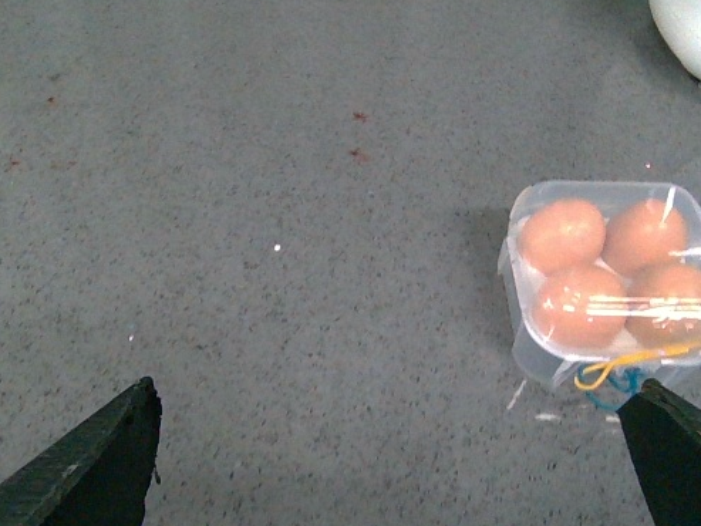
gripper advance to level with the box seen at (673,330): 137 millimeters
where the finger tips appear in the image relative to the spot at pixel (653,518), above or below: Above
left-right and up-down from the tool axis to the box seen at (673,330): 146 millimeters right; 80 millimeters down
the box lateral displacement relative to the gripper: 146 millimeters right
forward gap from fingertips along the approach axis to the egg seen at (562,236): 183 millimeters
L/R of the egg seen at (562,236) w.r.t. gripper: Right
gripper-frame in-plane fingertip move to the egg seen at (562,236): 105 millimeters right; 55 millimeters down
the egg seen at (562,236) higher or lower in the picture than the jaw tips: Higher
